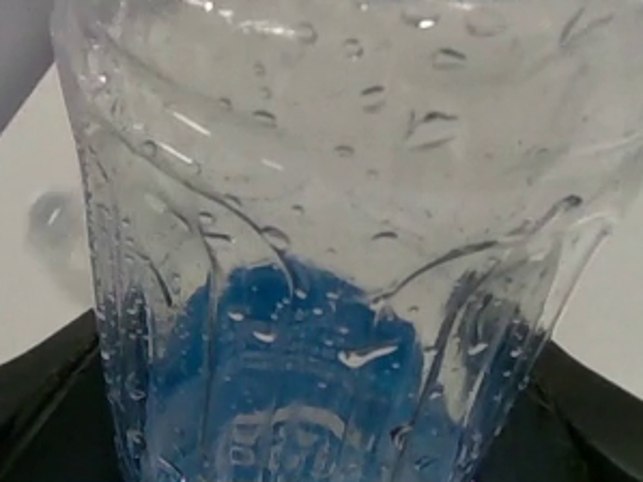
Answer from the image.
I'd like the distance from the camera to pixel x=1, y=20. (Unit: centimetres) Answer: From the viewpoint of this photo, pixel x=1, y=20 is 86.9 centimetres away.
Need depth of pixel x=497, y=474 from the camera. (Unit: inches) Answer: The z-distance from the camera to pixel x=497, y=474 is 4.5 inches.
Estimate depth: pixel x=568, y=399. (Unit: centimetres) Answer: The camera is separated from pixel x=568, y=399 by 9.4 centimetres.
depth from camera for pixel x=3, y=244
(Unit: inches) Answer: The estimated depth of pixel x=3, y=244 from the camera is 28.5 inches.
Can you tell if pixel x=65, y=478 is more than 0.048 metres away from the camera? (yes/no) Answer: Yes.
